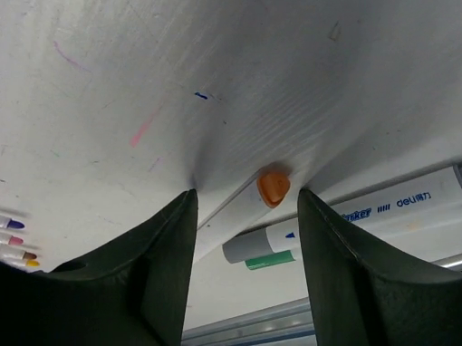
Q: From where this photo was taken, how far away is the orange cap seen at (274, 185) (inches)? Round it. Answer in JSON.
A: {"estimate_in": 5}
